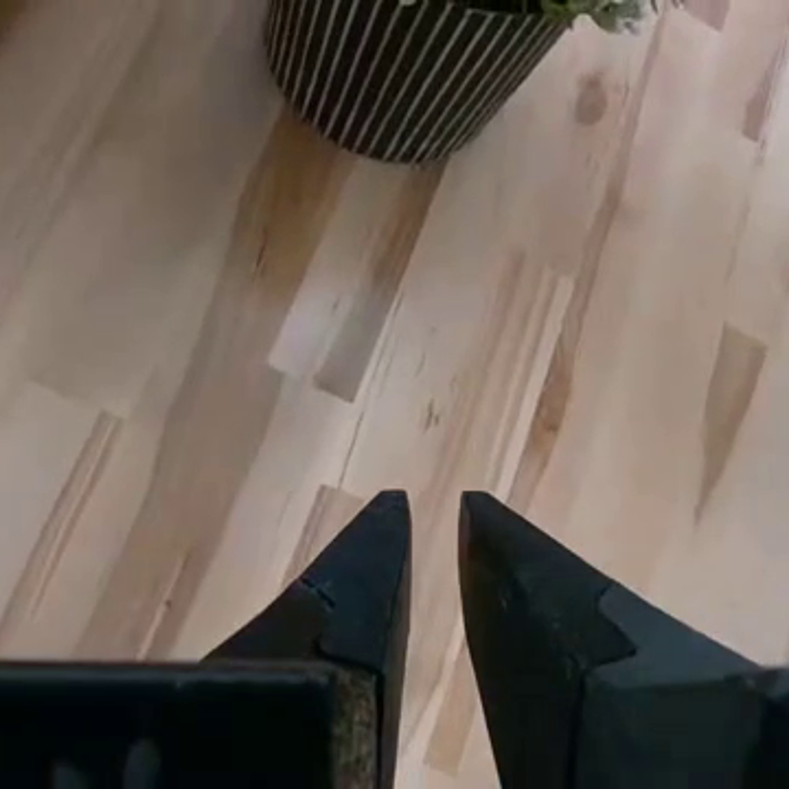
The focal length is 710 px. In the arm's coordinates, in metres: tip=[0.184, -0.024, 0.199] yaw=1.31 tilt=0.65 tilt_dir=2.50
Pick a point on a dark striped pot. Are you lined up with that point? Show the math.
Dark striped pot: at (399, 73)
Going straight down, the gripper lands at: (270, 559)
Offset right in the picture ≈ 0.036 m
Offset up in the picture ≈ 0.194 m
Picture right, in the arm's axes = (cos(yaw), sin(yaw)) = (cos(1.31), sin(1.31)) = (0.258, 0.966)
Picture up, in the arm's axes = (-sin(yaw), cos(yaw)) = (-0.966, 0.258)
Move = offset right · picture right + offset up · picture up = 0.036 · (0.258, 0.966) + 0.194 · (-0.966, 0.258) = (-0.178, 0.085) m
Target = tip + move = (0.184, -0.024) + (-0.178, 0.085) = (0.006, 0.061) m
Length of the move = √((-0.178)² + 0.085²) = 0.197 m
Lined up (within 0.02 m)? 0.197 ≥ 0.02, so no
